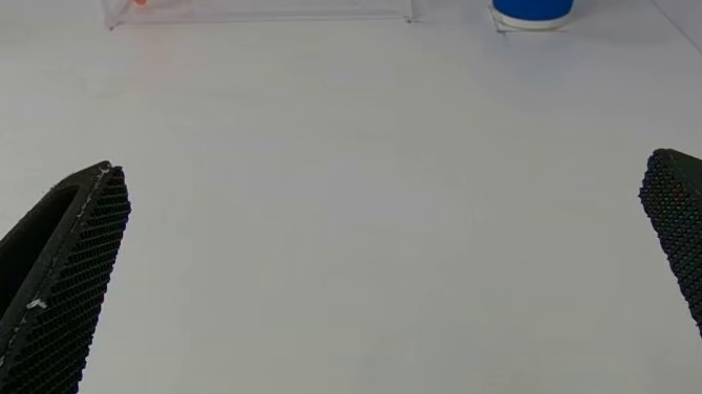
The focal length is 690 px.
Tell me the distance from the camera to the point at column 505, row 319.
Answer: The point at column 505, row 319 appears at a camera distance of 286 millimeters.
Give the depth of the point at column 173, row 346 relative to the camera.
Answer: Along the camera's viewing axis, the point at column 173, row 346 is 275 millimeters out.
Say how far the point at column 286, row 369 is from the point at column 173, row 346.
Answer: Taking depth into account, the point at column 286, row 369 and the point at column 173, row 346 are 48 millimeters apart.
